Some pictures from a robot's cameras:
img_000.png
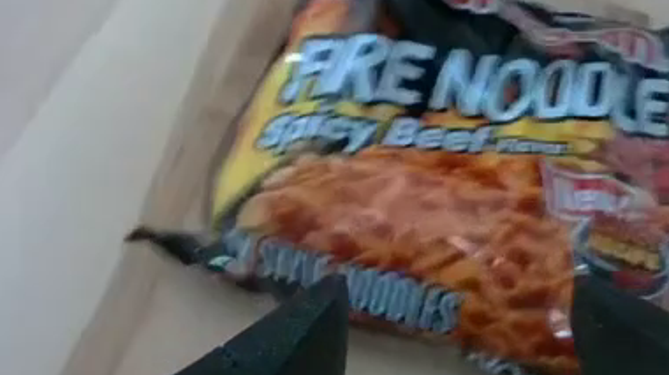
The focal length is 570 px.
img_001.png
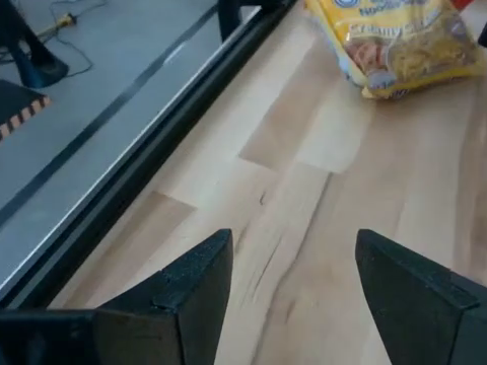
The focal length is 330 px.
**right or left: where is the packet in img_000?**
Right

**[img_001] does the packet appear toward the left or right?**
Right

